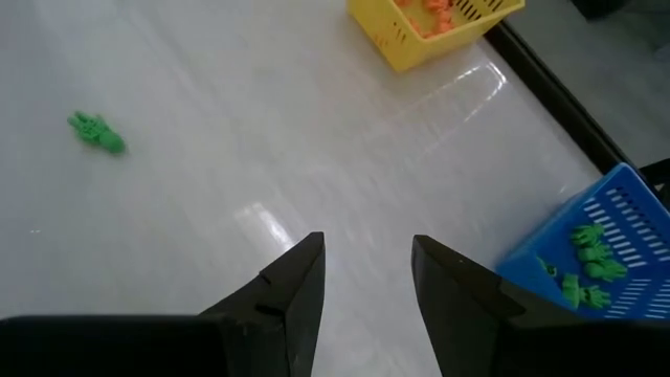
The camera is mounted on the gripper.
Input: Give the end-effector-frame move to the green trinket @ (96, 133), all three parts.
Output: 17.1 cm left / 1.2 cm up / 12.8 cm forward.
Input: Where does the yellow basket @ (434, 25) lie vertically with respect to the gripper's line of approach, according to the wrist camera?
Output: 9.3 cm up.
Input: How far should the end effector advance along its axis to be level with the yellow basket @ (434, 25)?
Output: Approx. 30.6 cm.
Input: Find the left/right offset of the yellow basket @ (434, 25) relative to the tips of the gripper.
Output: 9.4 cm right.
